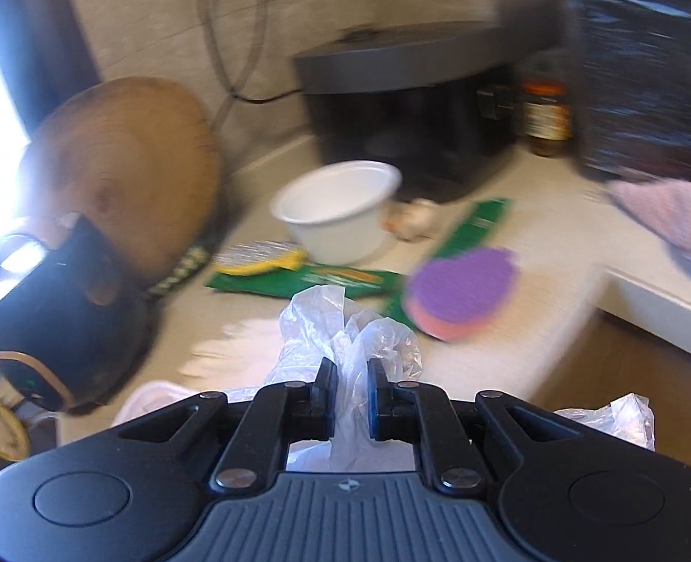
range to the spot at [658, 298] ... 0.28 m
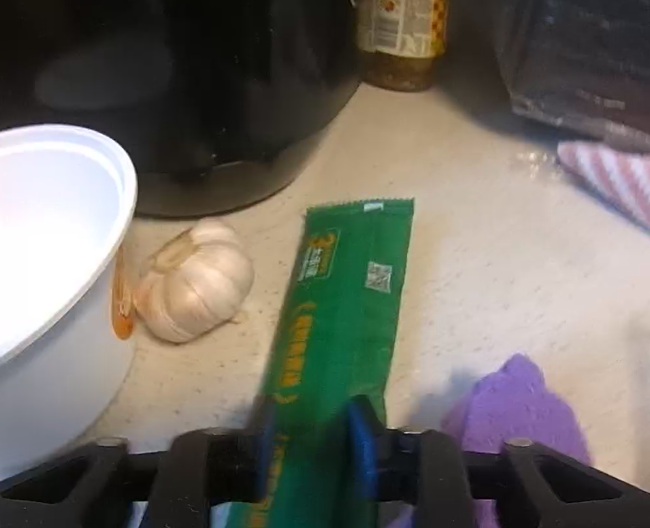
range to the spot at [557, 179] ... 0.32 m
